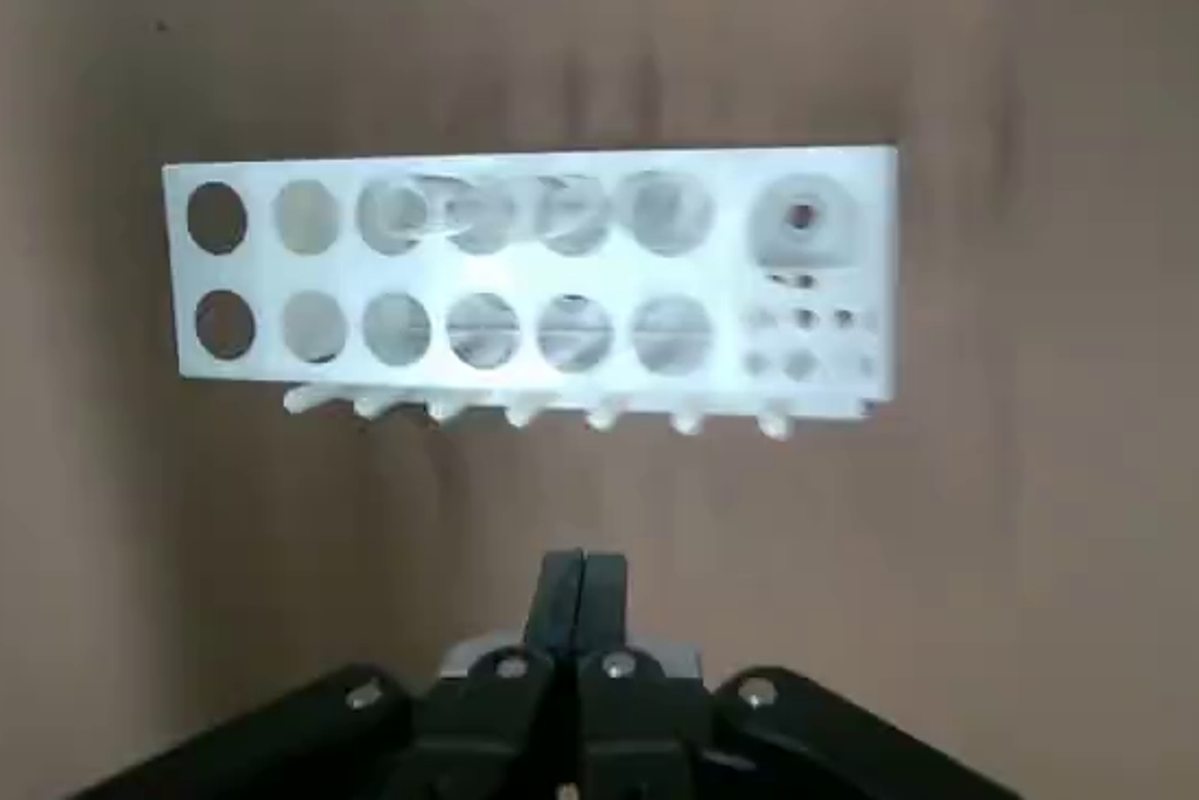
I'd like to know the width of the white perforated rack seen at <693, 287>. Give it in m. Format: JSON
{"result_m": 0.080}

What's the range from the camera to the white perforated rack seen at <693, 287> in m? Format: JSON
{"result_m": 0.235}

Could you tell me how long the white perforated rack seen at <693, 287> is in the real world in m? Format: JSON
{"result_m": 0.221}

